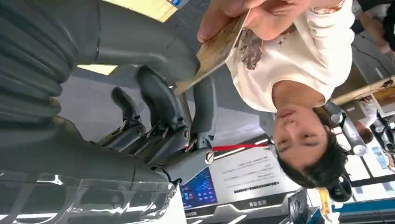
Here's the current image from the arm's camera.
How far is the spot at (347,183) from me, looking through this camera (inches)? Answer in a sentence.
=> From where the picture was taken, the spot at (347,183) is about 59.4 in away.
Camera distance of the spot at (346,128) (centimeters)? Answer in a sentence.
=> From the lens, the spot at (346,128) is about 142.4 cm away.
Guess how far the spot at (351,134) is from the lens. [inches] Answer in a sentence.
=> The z-distance from the camera to the spot at (351,134) is 55.1 in.
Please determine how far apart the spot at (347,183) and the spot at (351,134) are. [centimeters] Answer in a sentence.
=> The vector from the spot at (347,183) to the spot at (351,134) has a length of 40.4 cm.
